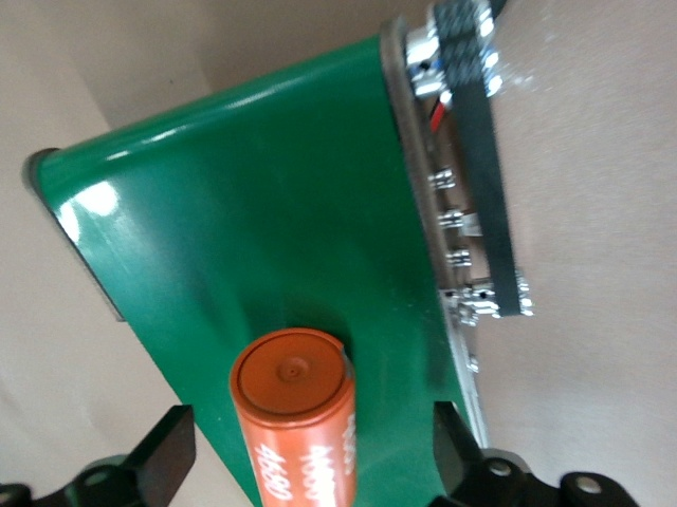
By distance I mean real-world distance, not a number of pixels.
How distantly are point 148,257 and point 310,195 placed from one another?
0.080m

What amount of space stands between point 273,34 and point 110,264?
0.122 metres

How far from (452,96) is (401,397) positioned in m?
0.120

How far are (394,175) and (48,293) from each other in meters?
0.331

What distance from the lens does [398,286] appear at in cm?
14.2

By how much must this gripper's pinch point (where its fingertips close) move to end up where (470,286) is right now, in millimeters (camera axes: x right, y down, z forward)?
(63, -50, 5)

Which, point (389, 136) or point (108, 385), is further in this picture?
point (108, 385)

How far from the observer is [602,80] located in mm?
151

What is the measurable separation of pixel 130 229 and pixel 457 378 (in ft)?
0.464

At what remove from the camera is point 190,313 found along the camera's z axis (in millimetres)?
178

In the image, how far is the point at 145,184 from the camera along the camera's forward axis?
15.1cm

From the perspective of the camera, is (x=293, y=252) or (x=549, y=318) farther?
(x=549, y=318)

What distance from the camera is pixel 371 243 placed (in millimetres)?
136

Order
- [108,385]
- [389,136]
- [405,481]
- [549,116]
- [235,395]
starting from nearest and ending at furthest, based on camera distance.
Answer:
[389,136] < [235,395] < [549,116] < [405,481] < [108,385]

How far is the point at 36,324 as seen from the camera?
14.18 inches

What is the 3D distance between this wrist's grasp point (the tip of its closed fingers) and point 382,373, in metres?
0.031

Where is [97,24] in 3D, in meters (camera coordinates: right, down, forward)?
(-0.117, -0.112, 0.196)

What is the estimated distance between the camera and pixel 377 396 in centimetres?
17.5

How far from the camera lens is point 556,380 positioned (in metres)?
0.231

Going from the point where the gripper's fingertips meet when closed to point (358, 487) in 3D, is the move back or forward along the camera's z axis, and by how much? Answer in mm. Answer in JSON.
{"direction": "forward", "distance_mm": 51}

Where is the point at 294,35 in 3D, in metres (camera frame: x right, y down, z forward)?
(-0.020, -0.095, 0.174)

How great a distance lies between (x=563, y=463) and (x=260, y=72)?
0.295m

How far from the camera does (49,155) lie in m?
0.165

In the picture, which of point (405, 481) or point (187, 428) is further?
point (405, 481)

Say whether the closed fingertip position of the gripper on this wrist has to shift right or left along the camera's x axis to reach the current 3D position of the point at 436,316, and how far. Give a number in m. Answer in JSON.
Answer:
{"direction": "right", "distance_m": 0.044}

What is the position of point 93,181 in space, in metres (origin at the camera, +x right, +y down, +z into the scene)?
(-0.096, -0.030, 0.157)

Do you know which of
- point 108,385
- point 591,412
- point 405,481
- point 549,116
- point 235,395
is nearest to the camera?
point 235,395
